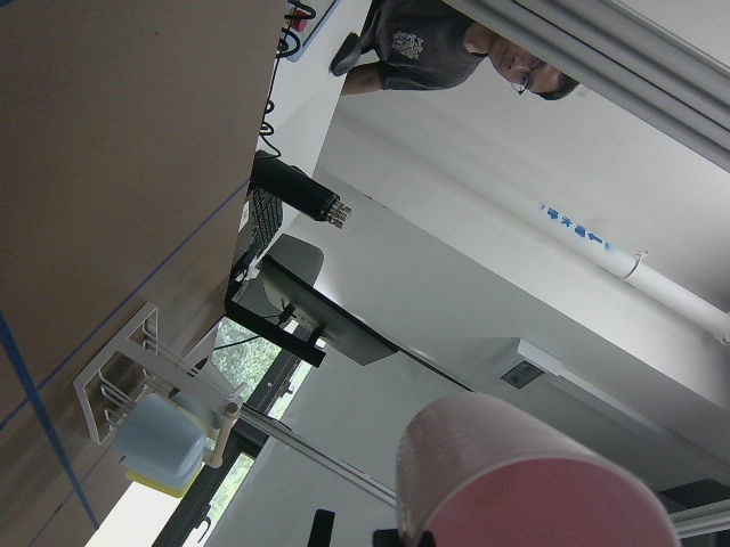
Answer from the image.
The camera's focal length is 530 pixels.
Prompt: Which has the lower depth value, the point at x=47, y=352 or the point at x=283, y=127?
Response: The point at x=47, y=352 sits closer.

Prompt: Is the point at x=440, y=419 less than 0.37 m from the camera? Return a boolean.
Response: True

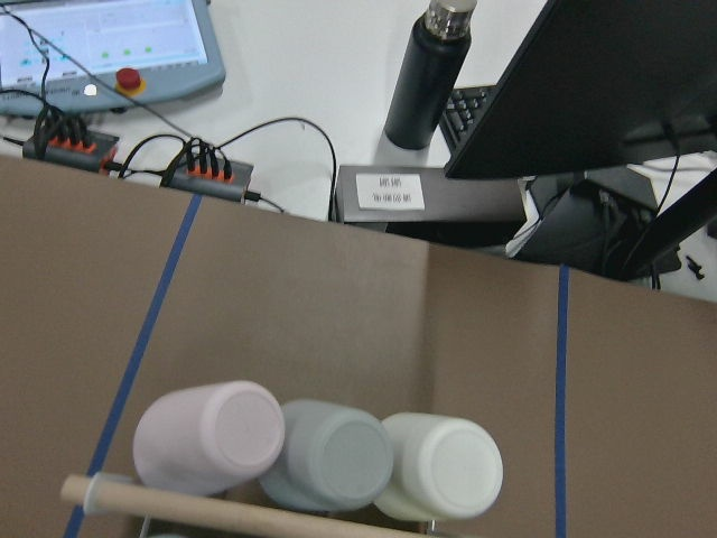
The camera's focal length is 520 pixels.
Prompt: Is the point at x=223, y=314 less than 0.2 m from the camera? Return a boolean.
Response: False

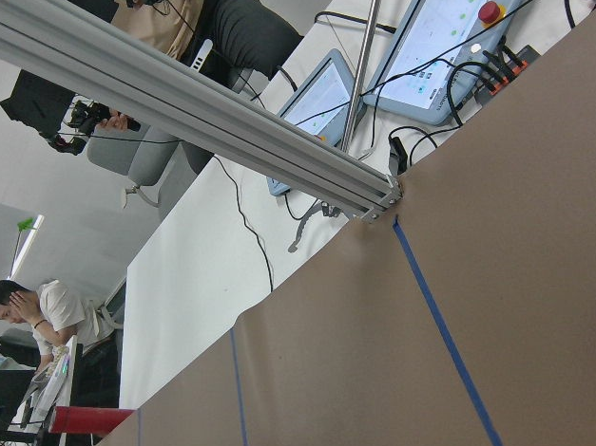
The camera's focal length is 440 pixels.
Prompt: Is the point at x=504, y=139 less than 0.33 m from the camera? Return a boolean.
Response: False

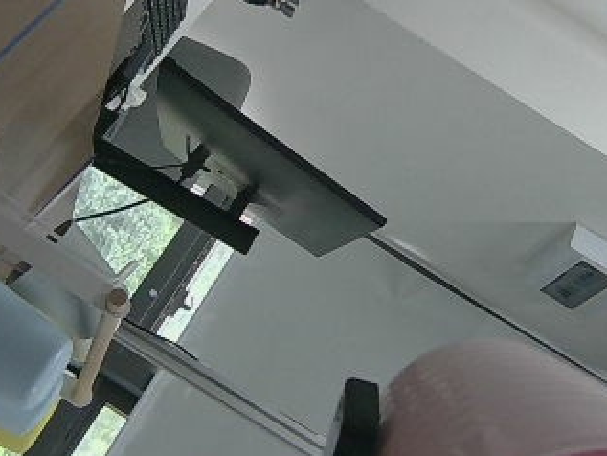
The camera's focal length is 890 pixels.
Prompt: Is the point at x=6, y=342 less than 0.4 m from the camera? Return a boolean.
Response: False

